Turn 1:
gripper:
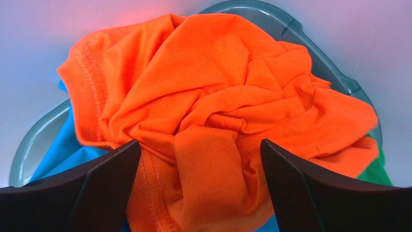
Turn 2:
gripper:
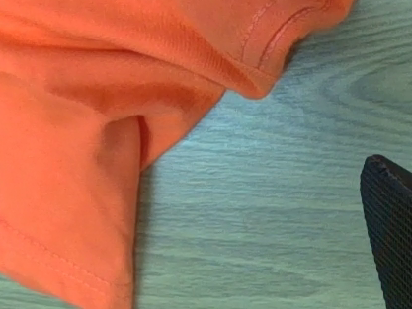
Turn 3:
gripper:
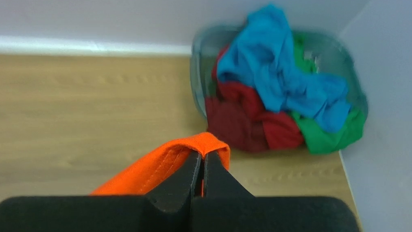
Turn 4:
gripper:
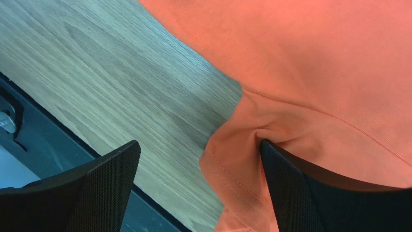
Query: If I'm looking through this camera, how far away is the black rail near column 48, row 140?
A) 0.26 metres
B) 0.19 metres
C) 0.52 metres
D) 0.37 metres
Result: A
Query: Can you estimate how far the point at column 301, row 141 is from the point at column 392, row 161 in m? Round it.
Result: 0.05 metres
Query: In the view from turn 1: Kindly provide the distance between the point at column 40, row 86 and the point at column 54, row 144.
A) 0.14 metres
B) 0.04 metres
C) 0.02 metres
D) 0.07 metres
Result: D
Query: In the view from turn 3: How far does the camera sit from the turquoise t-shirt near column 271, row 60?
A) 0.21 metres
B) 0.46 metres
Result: B
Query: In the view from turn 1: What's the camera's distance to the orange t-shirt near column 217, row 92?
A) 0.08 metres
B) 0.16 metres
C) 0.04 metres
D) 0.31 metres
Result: B
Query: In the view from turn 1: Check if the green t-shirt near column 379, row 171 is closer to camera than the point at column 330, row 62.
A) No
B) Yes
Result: B
